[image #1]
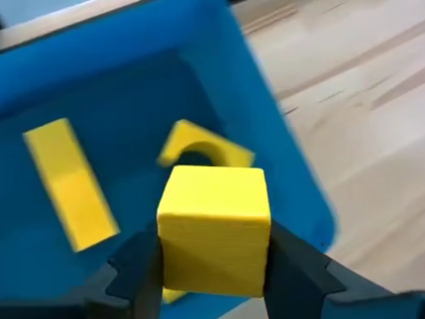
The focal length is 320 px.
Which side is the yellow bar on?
left
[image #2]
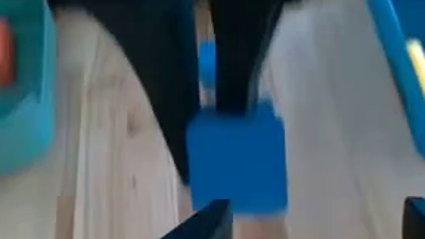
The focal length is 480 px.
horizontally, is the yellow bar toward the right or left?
right
